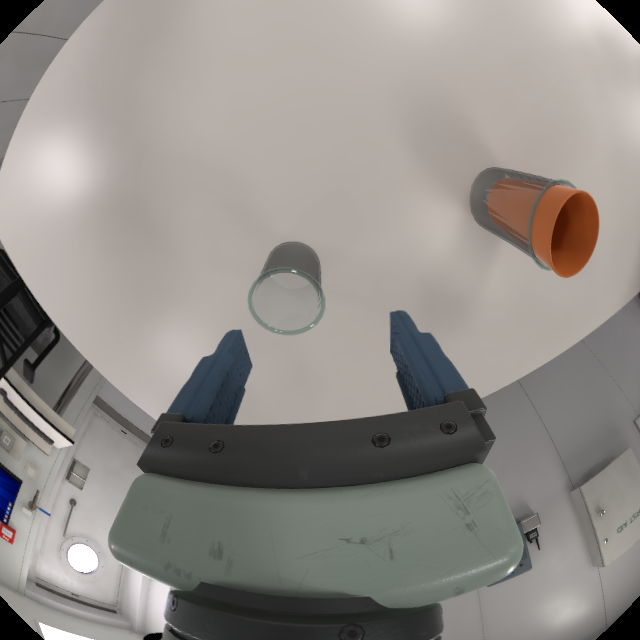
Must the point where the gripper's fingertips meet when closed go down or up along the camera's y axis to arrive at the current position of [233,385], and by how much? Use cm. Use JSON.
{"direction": "down", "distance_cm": 2.2}

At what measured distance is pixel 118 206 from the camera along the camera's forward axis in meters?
0.211

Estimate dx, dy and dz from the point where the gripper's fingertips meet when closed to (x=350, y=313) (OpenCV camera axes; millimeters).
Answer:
(39, -20, 151)

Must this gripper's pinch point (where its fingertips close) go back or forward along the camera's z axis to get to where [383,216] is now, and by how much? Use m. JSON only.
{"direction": "forward", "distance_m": 0.083}

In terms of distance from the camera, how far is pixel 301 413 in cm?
42.5

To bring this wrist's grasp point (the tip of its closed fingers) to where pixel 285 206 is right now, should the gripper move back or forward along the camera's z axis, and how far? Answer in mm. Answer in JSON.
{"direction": "forward", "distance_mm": 77}

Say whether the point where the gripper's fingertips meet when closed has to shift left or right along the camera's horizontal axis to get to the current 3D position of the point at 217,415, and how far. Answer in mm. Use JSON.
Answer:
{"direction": "left", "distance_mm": 44}

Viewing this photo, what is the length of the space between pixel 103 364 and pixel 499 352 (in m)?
0.725

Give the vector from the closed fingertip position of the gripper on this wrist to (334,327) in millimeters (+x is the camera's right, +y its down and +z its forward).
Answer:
(20, -3, 163)

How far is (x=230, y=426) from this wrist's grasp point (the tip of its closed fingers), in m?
0.092

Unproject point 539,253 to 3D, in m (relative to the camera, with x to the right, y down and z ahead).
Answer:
(0.173, -0.052, 0.143)

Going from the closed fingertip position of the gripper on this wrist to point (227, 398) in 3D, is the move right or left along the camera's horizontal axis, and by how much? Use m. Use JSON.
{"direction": "left", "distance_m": 0.044}

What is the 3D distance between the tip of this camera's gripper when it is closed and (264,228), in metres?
0.148

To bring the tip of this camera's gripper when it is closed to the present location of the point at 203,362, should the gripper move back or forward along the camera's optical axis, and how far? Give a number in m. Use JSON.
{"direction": "back", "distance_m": 0.035}

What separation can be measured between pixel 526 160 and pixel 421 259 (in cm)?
18.9

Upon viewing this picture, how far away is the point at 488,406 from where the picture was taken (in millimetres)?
1229

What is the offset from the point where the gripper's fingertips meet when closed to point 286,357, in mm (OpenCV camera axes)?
(-44, 39, 192)

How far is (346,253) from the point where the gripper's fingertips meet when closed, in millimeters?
138

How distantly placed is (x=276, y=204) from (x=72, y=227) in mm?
297

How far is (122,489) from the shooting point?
1297 mm
